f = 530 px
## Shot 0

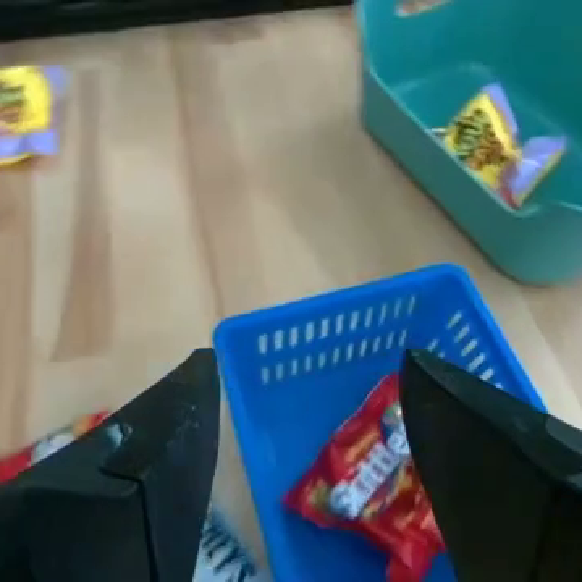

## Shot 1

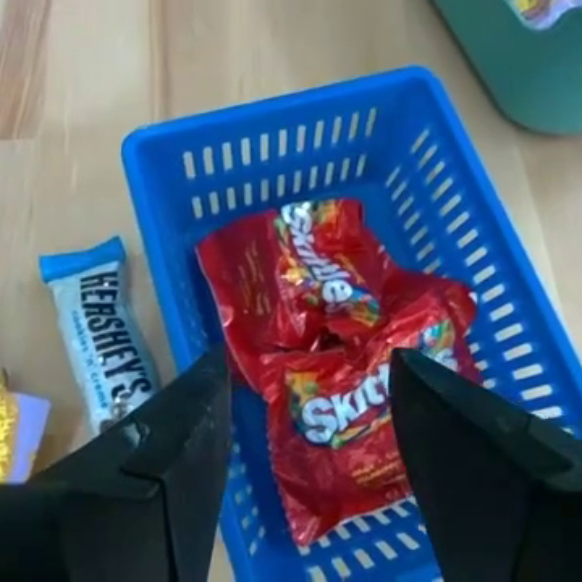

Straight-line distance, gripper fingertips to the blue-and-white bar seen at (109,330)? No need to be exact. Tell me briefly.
11 cm in a straight line.

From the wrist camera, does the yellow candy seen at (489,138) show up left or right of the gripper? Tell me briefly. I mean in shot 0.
right

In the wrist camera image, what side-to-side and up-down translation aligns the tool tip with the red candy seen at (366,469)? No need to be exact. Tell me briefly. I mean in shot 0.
About 3 cm right and 10 cm down.

